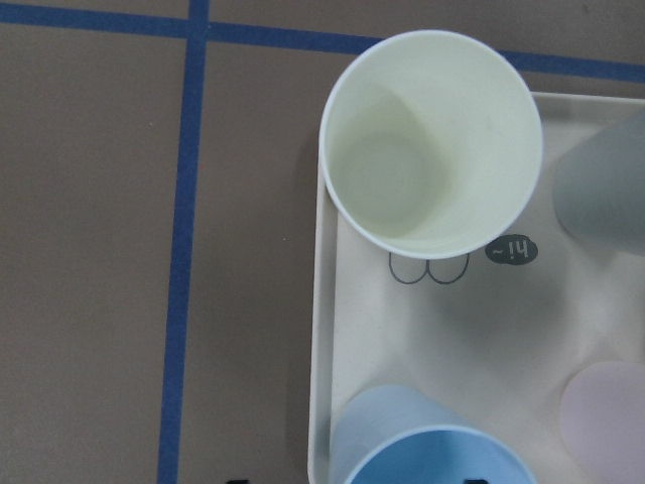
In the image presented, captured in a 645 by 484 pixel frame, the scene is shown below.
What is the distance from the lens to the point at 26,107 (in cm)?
22.9

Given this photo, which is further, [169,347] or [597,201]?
[169,347]

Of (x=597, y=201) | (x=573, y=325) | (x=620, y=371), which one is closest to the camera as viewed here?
(x=597, y=201)

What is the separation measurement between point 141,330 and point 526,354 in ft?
0.651

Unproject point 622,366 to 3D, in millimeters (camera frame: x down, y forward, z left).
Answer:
(60, 232, -149)

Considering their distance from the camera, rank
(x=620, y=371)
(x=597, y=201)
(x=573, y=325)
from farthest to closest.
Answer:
(x=573, y=325) > (x=620, y=371) > (x=597, y=201)

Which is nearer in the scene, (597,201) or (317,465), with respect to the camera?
(597,201)

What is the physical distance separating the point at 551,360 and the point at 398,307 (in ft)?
0.289

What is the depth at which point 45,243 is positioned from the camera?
0.751 ft

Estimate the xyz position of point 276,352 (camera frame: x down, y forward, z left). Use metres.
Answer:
(0.054, 0.237, 0.023)

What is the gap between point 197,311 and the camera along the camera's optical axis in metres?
0.234

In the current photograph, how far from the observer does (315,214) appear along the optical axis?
0.240 metres

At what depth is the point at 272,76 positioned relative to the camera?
239mm

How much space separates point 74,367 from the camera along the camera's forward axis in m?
0.230

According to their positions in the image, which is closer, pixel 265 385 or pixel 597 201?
pixel 597 201

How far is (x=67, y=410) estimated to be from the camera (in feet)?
0.753

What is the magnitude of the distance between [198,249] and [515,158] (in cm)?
15.1

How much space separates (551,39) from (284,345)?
0.215 metres

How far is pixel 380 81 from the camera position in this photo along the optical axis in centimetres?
18.0

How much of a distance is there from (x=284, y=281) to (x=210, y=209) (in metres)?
0.052

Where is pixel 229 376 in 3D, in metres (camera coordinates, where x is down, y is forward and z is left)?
(0.066, 0.235, 0.047)

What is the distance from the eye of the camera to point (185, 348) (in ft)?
0.768

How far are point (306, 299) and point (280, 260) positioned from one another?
0.024m
